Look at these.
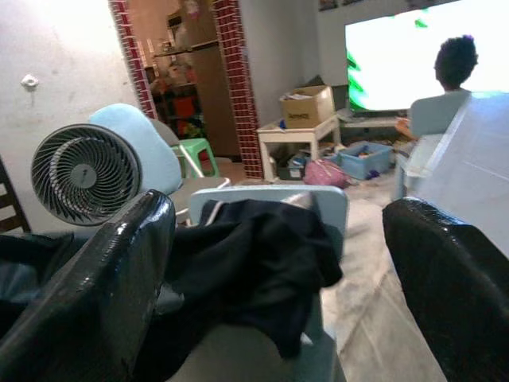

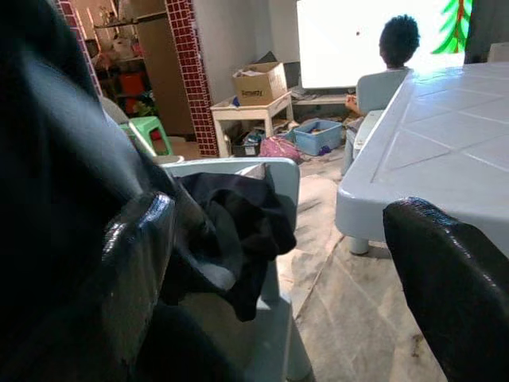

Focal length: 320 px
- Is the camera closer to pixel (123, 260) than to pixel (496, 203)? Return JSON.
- {"answer": true}
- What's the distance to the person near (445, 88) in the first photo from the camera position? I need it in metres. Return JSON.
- {"answer_m": 1.352}
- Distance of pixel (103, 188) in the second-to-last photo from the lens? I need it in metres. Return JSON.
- {"answer_m": 0.804}
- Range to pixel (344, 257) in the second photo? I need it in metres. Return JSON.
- {"answer_m": 1.278}
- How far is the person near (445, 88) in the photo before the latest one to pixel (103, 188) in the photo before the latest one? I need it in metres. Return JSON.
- {"answer_m": 1.368}
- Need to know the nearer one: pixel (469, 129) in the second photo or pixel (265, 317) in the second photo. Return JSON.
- {"answer": "pixel (469, 129) in the second photo"}
